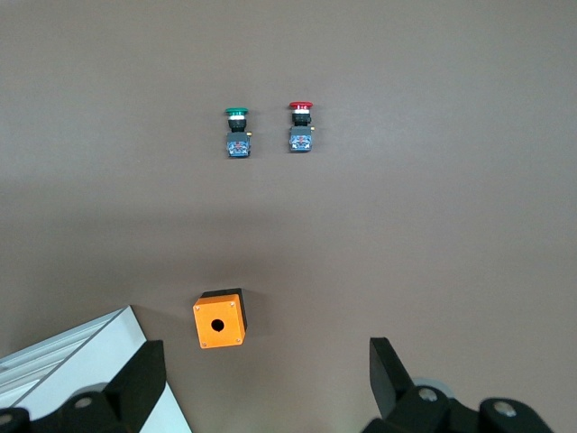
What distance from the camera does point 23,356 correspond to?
1.919ft

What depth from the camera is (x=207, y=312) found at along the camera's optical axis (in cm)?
57.7

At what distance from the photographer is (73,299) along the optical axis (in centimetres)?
64.6

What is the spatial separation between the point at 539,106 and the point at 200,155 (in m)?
0.572

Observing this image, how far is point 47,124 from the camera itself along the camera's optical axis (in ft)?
1.963

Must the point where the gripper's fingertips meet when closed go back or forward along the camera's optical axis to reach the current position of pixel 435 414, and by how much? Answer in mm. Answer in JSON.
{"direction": "back", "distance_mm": 68}

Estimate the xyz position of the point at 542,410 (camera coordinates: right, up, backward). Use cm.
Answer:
(47.8, -36.6, -65.7)

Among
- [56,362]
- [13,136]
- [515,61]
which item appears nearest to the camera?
[56,362]

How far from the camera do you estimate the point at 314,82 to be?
0.576 meters

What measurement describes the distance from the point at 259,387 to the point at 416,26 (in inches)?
27.35

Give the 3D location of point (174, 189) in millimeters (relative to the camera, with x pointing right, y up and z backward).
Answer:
(-203, 49, -611)

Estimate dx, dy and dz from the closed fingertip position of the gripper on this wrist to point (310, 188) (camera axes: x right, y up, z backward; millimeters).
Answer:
(45, 110, -440)

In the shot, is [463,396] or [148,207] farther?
[463,396]

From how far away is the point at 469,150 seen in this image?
0.586m

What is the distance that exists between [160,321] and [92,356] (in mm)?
155

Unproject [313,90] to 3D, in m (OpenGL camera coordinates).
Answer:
(0.038, 0.211, -0.578)

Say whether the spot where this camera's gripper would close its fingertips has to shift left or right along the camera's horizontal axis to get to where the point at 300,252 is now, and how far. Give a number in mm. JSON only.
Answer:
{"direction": "right", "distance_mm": 29}

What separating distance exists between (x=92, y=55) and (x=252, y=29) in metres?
0.273

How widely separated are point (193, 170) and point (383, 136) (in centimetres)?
33.0

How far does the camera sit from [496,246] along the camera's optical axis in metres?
0.610

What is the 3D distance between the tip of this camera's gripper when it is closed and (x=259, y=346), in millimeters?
525

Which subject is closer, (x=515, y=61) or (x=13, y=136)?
(x=515, y=61)

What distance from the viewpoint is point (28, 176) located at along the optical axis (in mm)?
613

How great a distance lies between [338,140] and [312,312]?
0.311 meters

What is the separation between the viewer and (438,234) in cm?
61.0

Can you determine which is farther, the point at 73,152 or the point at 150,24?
the point at 73,152

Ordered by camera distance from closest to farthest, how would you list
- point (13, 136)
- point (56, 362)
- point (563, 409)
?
point (56, 362)
point (13, 136)
point (563, 409)
